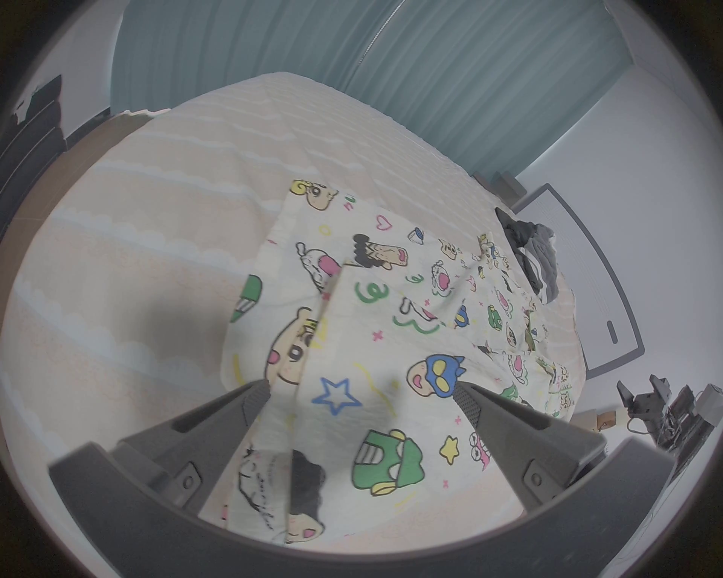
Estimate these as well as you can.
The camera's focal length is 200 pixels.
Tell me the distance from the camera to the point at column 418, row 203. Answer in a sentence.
The depth of the point at column 418, row 203 is 0.334 m.
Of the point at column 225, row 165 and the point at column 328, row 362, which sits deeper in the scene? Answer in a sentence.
Between the point at column 225, row 165 and the point at column 328, row 362, the one lying at greater depth is the point at column 225, row 165.
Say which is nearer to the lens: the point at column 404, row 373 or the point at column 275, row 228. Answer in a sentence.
Looking at the point at column 404, row 373 and the point at column 275, row 228, what sits nearer the lens is the point at column 404, row 373.
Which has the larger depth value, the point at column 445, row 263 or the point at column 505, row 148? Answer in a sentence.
Comparing how far the point at column 445, row 263 and the point at column 505, row 148 are from the camera, the farther is the point at column 505, row 148.
